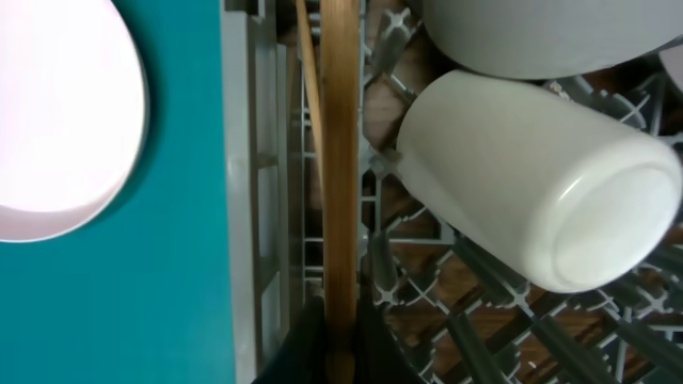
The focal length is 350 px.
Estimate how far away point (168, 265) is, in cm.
24.1
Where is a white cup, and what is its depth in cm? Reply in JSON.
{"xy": [534, 181], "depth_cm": 10.3}
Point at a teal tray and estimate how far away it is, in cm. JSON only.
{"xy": [161, 299], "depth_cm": 24.5}
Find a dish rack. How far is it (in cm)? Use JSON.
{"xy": [427, 321], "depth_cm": 22.5}
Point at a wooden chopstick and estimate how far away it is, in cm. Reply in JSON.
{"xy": [339, 160], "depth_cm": 7.1}
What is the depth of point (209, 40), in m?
0.217
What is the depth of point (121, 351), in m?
0.253
